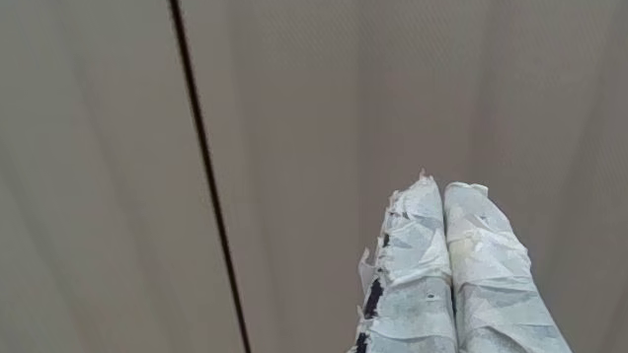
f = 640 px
[INFO] the spot at pixel 9,342 depth (from camera): 50.2 centimetres.
[INFO] the spot at pixel 158,183 observed depth: 38.6 centimetres.
[INFO] the spot at pixel 30,187 depth (from camera): 39.6 centimetres.
[INFO] the spot at pixel 157,336 distance from lens: 48.2 centimetres.
[INFO] nearer the camera, the spot at pixel 282,144 or the spot at pixel 245,262: The spot at pixel 282,144.
[INFO] the spot at pixel 6,238 depth: 42.7 centimetres.
